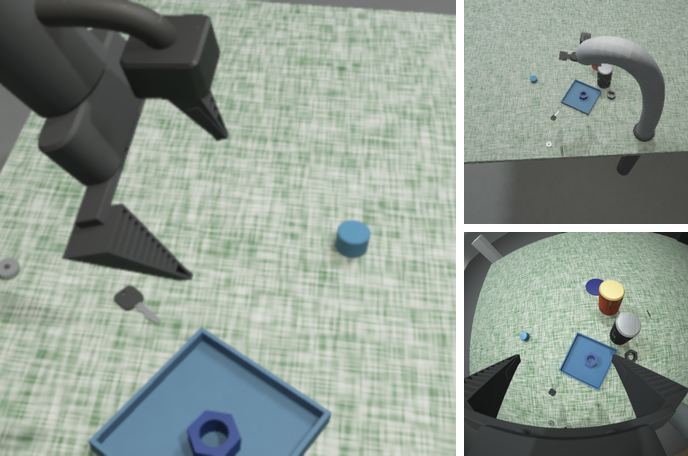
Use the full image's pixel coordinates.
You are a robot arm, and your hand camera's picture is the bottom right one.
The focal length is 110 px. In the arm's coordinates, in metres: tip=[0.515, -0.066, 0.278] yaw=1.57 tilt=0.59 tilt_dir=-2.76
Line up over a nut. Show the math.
Nut: at (586, 359)
Spot straight below the gripper: (585, 361)
Offset right in the picture ≈ 0.003 m
Offset up in the picture ≈ 0.007 m
Picture right, in the arm's axes = (cos(yaw), sin(yaw)) = (cos(1.57), sin(1.57)) = (0.001, 1.000)
Picture up, in the arm's axes = (-sin(yaw), cos(yaw)) = (-1.000, 0.001)
Move = offset right * picture right + offset up * picture up = 0.003 * (0.001, 1.000) + 0.007 * (-1.000, 0.001) = (-0.007, 0.003) m
New position = tip + move = (0.515, -0.066) + (-0.007, 0.003) = (0.508, -0.063) m
Length of the move = sqrt((-0.007)^2 + 0.003^2) = 0.008 m
Lined up before moving (within 0.02 m)? 0.008 < 0.02, so yes
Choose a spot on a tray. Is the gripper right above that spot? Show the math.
Tray: at (578, 366)
Spot straight below the gripper: (585, 361)
Offset right in the picture ≈ -0.024 m
Offset up in the picture ≈ -0.015 m
Picture right, in the arm's axes = (cos(yaw), sin(yaw)) = (cos(1.57), sin(1.57)) = (0.001, 1.000)
Picture up, in the arm's axes = (-sin(yaw), cos(yaw)) = (-1.000, 0.001)
Move = offset right * picture right + offset up * picture up = -0.024 * (0.001, 1.000) + (-0.015) * (-1.000, 0.001) = (0.015, -0.024) m
New position = tip + move = (0.515, -0.066) + (0.015, -0.024) = (0.530, -0.090) m
Length of the move = sqrt(0.015^2 + (-0.024)^2) = 0.028 m
Lined up (within 0.02 m)? 0.028 >= 0.02, so no
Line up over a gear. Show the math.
Gear: at (551, 422)
Spot straight below the gripper: (585, 361)
Offset right in the picture ≈ -0.120 m
Offset up in the picture ≈ -0.232 m
Picture right, in the arm's axes = (cos(yaw), sin(yaw)) = (cos(1.57), sin(1.57)) = (0.001, 1.000)
Picture up, in the arm's axes = (-sin(yaw), cos(yaw)) = (-1.000, 0.001)
Move = offset right * picture right + offset up * picture up = -0.120 * (0.001, 1.000) + (-0.232) * (-1.000, 0.001) = (0.232, -0.120) m
New position = tip + move = (0.515, -0.066) + (0.232, -0.120) = (0.747, -0.186) m
Length of the move = sqrt(0.232^2 + (-0.120)^2) = 0.261 m
Lined up before moving (within 0.02 m)? 0.261 >= 0.02, so no
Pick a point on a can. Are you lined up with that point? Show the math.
Can: at (625, 328)
Spot straight below the gripper: (585, 361)
Offset right in the picture ≈ 0.102 m
Offset up in the picture ≈ 0.071 m
Picture right, in the arm's axes = (cos(yaw), sin(yaw)) = (cos(1.57), sin(1.57)) = (0.001, 1.000)
Picture up, in the arm's axes = (-sin(yaw), cos(yaw)) = (-1.000, 0.001)
Move = offset right * picture right + offset up * picture up = 0.102 * (0.001, 1.000) + 0.071 * (-1.000, 0.001) = (-0.071, 0.102) m
New position = tip + move = (0.515, -0.066) + (-0.071, 0.102) = (0.444, 0.036) m
Length of the move = sqrt((-0.071)^2 + 0.102^2) = 0.124 m
Lined up (within 0.02 m)? 0.124 >= 0.02, so no
